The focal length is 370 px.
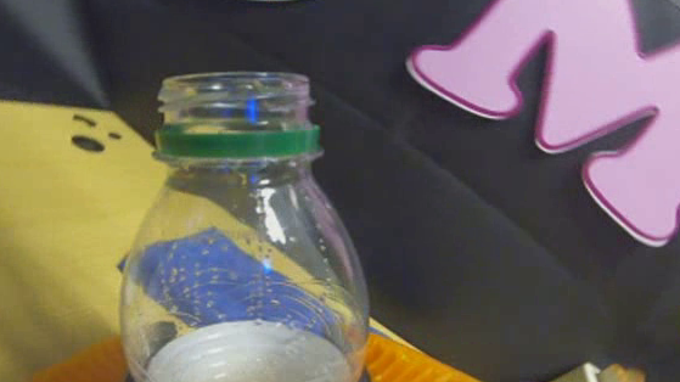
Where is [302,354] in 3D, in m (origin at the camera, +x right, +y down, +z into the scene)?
(-0.007, 0.046, 0.083)

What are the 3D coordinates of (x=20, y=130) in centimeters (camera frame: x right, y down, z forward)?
(-43.2, -10.7, 35.8)

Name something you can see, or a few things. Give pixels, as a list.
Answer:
- clear water bottle (243,288)

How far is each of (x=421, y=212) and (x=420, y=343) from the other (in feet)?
0.680

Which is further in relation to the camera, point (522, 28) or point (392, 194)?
point (392, 194)

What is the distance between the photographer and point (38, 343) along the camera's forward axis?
0.559 ft

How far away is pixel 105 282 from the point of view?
0.276 metres

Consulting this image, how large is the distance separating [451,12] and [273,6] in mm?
216

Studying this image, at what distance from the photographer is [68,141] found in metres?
0.425

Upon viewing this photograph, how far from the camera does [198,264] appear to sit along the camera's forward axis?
0.256 feet

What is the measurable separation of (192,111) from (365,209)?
36.6cm

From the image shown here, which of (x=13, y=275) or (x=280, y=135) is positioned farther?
(x=13, y=275)

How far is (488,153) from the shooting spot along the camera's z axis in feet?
1.189

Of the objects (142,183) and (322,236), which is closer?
(322,236)

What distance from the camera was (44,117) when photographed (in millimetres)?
429

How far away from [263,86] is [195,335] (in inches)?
2.64

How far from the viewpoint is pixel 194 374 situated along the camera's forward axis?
0.074 meters

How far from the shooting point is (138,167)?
0.500 m
